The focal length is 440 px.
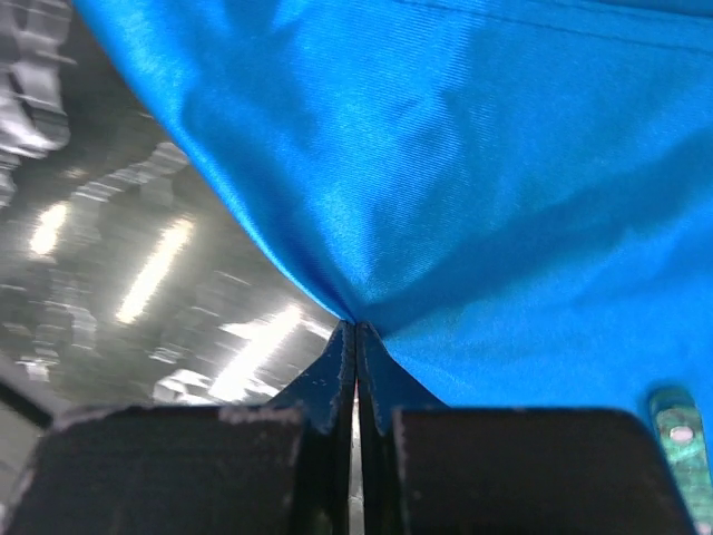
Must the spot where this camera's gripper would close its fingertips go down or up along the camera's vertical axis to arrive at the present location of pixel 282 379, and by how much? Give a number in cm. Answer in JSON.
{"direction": "down", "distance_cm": 2.4}

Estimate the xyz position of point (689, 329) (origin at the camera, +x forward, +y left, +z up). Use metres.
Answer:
(0.123, -0.094, -0.016)

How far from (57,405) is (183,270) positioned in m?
0.14

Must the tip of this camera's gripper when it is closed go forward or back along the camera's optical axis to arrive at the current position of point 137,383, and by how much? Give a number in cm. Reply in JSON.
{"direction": "forward", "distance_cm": 5.3}

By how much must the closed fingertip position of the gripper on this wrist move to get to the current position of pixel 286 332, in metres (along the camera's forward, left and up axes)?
(0.014, 0.026, -0.003)

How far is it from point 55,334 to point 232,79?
157mm

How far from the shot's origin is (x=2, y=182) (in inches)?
6.35

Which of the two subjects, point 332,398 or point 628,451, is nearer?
point 628,451

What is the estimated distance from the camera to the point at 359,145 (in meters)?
0.12

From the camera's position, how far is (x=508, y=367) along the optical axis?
14.3 centimetres

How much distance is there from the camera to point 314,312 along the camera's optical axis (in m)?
0.15

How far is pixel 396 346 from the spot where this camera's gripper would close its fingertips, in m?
0.01

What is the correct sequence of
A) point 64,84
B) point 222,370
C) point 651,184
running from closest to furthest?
point 651,184 < point 64,84 < point 222,370

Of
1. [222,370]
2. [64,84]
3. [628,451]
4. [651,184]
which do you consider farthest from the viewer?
[222,370]

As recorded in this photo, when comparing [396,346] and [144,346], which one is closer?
[396,346]

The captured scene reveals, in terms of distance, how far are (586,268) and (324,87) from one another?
87 millimetres

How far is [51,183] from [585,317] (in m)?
0.19

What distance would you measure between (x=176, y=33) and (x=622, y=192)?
0.408 ft

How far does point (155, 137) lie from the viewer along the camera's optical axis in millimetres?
136

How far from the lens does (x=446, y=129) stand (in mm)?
114

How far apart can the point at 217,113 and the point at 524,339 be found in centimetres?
11.4

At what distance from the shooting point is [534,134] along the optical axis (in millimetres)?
110

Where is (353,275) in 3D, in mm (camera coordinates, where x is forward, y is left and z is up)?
(138, 2, -1)

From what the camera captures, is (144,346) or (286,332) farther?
(144,346)

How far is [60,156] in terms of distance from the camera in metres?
0.15

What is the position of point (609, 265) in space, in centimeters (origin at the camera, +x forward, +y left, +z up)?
(11.9, -6.8, 0.2)

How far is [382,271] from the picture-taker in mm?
135
